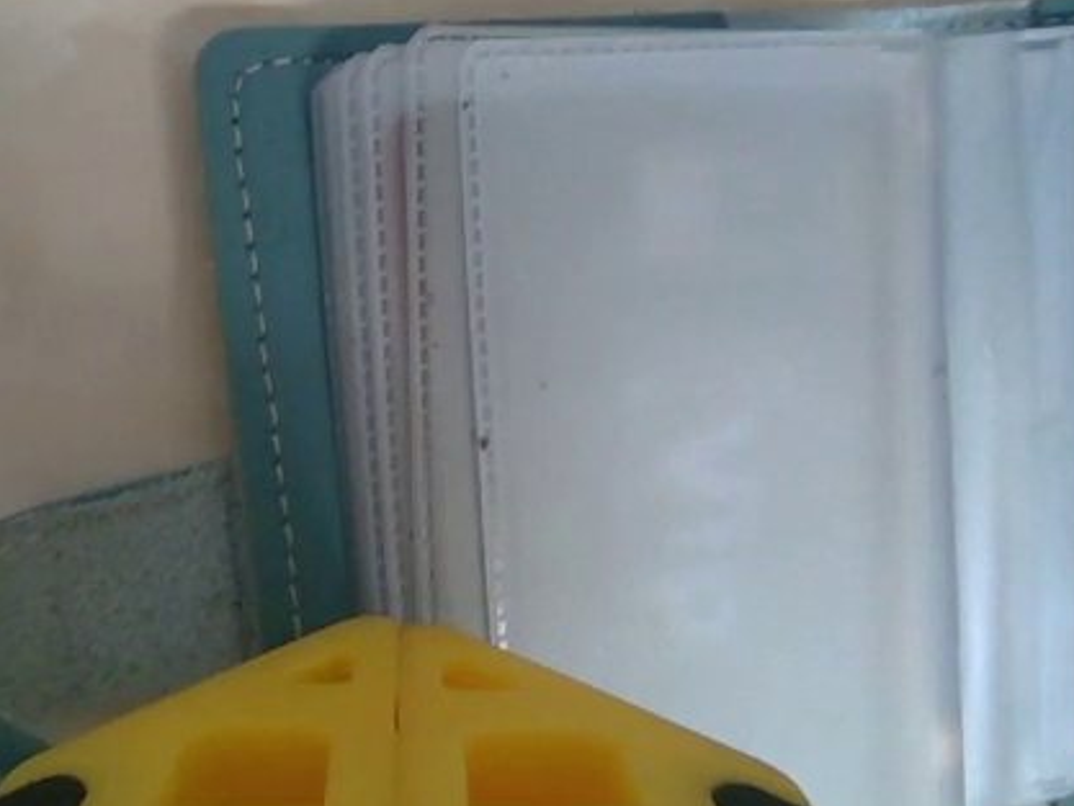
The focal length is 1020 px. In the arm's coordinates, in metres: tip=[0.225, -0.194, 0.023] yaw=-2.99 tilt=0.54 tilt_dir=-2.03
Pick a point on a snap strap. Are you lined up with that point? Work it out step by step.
Snap strap: at (47, 619)
Where the gripper would land: (360, 632)
Gap right in the image ≈ -0.031 m
Gap up in the image ≈ 0.005 m
Image right, in the arm's axes = (cos(yaw), sin(yaw)) = (cos(-2.99), sin(-2.99)) = (-0.989, -0.151)
Image up, in the arm's axes = (-sin(yaw), cos(yaw)) = (0.151, -0.989)
Move = gap right * image right + gap up * image up = -0.031 * (-0.989, -0.151) + 0.005 * (0.151, -0.989) = (0.031, 0.000) m
Target = tip + move = (0.225, -0.194) + (0.031, 0.000) = (0.256, -0.194) m
Length of the move = sqrt(0.031^2 + 0.000^2) = 0.031 m
Lined up (within 0.02 m)? 0.031 >= 0.02, so no
